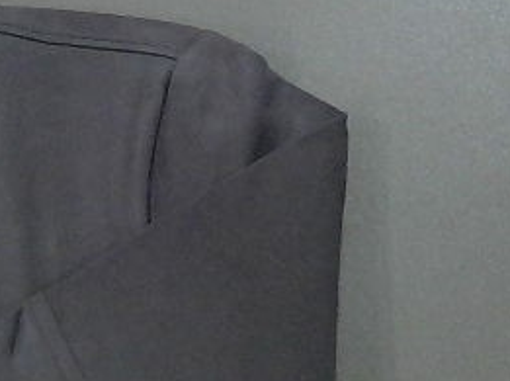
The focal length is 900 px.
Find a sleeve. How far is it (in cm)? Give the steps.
Location: (186, 342)
Opposite edges: (16, 348), (333, 350)
Span in the image = √((333 − 16)² + (350 − 348)²) = 317 px
Real span ≈ 11.3 cm
Depth = focal length × real span / span in the image = 900 × 11.3 / 317 = 32.1 cm
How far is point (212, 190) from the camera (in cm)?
31.1
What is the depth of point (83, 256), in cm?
32.9
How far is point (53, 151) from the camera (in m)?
0.342
